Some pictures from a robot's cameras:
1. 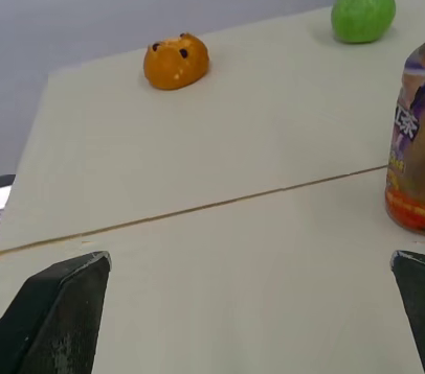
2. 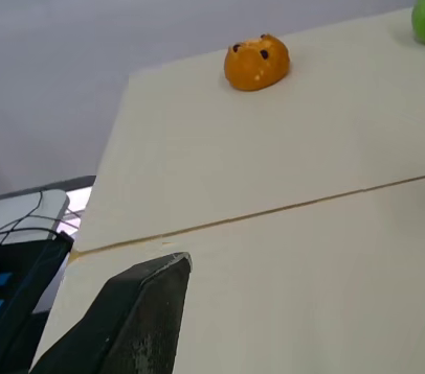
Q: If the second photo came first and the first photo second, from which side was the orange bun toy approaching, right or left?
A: right
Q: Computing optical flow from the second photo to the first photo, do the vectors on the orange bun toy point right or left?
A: left
